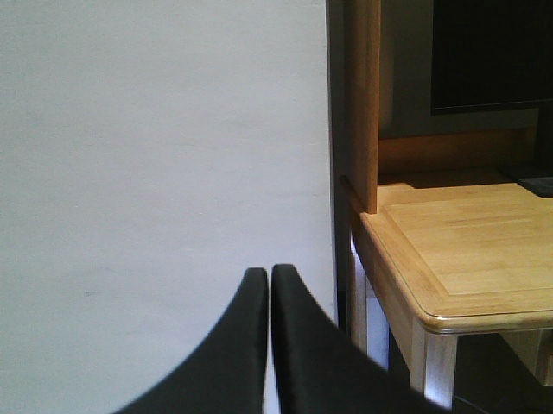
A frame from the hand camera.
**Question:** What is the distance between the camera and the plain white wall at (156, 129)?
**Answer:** around 28.9 in

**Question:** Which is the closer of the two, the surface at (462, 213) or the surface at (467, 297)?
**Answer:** the surface at (467, 297)

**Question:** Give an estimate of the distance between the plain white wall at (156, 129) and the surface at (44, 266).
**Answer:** around 13.9 in

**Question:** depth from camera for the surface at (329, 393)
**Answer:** around 2.5 in

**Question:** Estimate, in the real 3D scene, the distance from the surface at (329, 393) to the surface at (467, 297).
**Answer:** around 20.1 in

